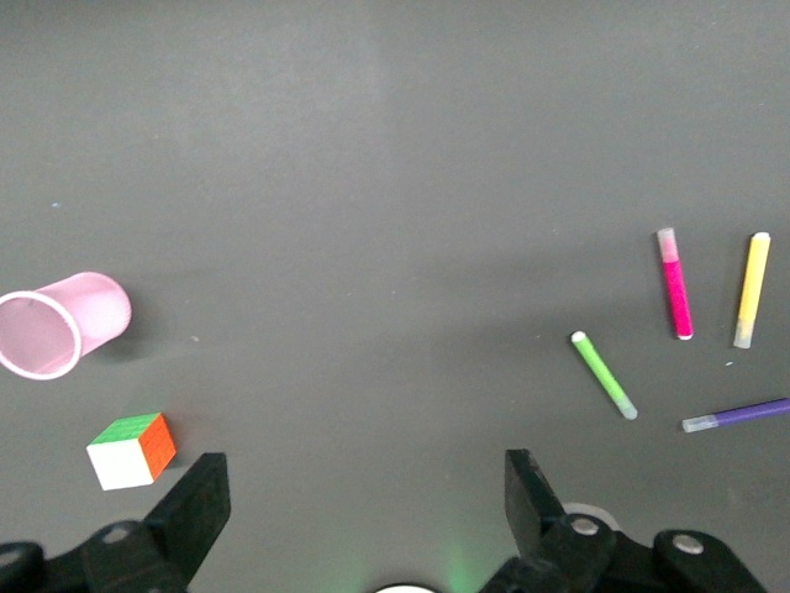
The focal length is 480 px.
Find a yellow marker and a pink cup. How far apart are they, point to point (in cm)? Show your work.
Yellow marker: pixel (760, 241), depth ≈ 51.0 cm
Pink cup: pixel (80, 320), depth ≈ 46.5 cm
Offset in the image plane ≈ 70.6 cm
Depth offset = 51.0 - 46.5 = 4.5 cm
Distance = √(offset in the image plane² + depth offset²) = √(70.6² + 4.5²) = 70.7 cm
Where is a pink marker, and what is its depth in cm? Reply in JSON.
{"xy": [673, 271], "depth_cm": 52.2}
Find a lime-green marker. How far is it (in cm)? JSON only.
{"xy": [580, 339], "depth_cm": 54.5}
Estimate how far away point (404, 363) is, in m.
0.568
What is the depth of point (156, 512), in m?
0.116
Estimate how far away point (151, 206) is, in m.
0.514
